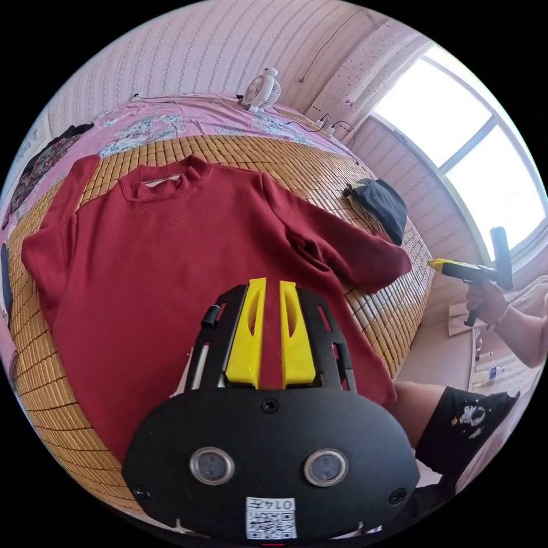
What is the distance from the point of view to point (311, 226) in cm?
40.6

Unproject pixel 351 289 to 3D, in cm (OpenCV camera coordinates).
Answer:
(20.4, 2.6, 39.9)

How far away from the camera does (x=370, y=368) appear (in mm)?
315

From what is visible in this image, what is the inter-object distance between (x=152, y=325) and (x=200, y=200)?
0.284 metres

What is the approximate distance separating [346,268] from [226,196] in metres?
0.348

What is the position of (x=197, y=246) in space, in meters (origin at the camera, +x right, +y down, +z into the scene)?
(-0.150, -0.064, 0.287)

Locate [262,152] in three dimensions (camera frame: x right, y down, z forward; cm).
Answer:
(-5.2, -51.5, 53.0)

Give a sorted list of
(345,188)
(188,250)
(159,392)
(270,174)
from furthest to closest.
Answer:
(345,188) > (270,174) > (188,250) > (159,392)

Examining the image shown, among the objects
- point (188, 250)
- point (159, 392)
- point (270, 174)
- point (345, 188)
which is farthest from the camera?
point (345, 188)

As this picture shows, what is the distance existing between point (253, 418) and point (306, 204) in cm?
47.3

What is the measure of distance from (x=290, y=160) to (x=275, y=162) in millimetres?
99

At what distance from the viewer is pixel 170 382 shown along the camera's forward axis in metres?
0.183

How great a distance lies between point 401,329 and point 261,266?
1.691 feet

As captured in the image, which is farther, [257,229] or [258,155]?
[258,155]

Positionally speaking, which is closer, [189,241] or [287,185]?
[189,241]

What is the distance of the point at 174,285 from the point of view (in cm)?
24.5

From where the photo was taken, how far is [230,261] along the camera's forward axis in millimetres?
301

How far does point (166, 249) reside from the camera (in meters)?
0.260

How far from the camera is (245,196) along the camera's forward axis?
0.375 m

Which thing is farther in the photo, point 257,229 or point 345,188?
point 345,188

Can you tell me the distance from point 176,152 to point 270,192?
0.369 meters

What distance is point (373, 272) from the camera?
0.379m

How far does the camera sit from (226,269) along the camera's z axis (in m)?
0.291
